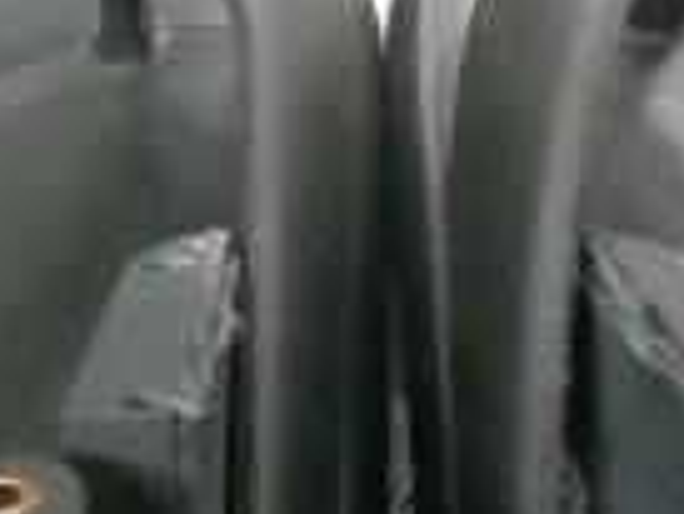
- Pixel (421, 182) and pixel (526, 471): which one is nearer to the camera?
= pixel (526, 471)
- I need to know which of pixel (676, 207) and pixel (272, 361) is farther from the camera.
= pixel (676, 207)
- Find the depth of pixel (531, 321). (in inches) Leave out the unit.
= 3.7
